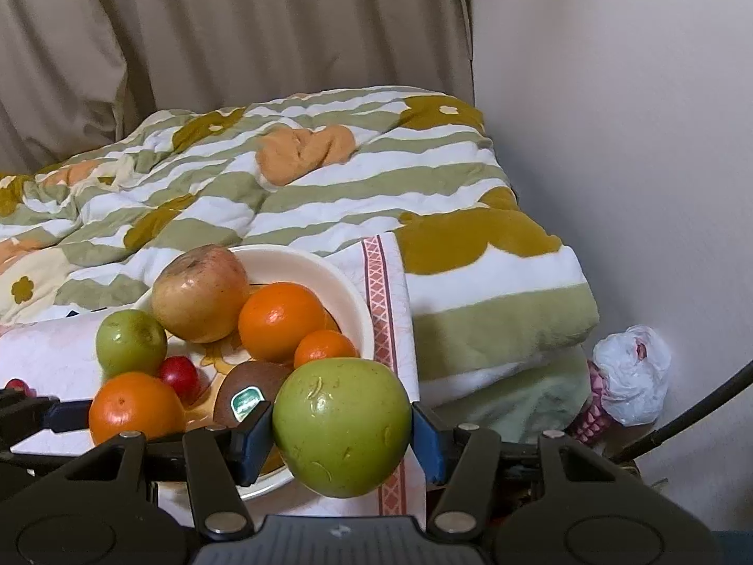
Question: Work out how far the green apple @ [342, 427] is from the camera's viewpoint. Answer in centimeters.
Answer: 11.4 cm

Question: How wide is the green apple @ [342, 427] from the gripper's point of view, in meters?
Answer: 0.045 m

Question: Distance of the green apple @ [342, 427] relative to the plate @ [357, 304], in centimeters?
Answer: 14.6 cm

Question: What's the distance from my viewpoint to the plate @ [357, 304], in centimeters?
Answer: 25.3 cm

